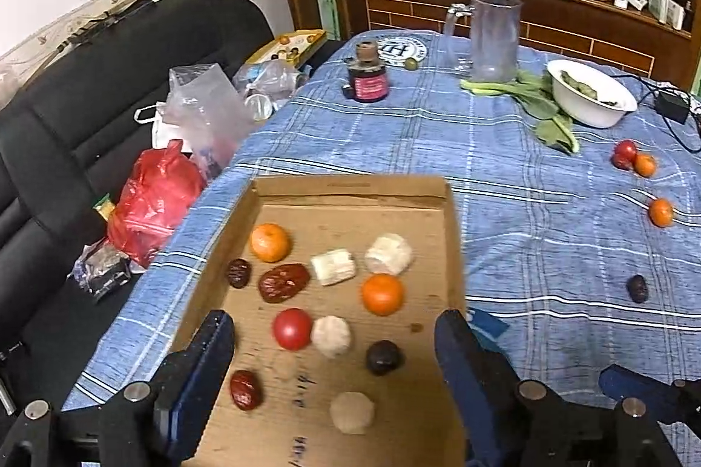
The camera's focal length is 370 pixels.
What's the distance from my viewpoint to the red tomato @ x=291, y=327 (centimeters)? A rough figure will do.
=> 26
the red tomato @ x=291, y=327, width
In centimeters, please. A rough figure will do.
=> 3
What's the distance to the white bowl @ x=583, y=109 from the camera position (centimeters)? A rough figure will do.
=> 41
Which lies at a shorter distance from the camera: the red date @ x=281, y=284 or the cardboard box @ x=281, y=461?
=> cardboard box
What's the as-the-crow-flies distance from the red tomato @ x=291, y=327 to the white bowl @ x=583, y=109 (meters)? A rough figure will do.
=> 0.46
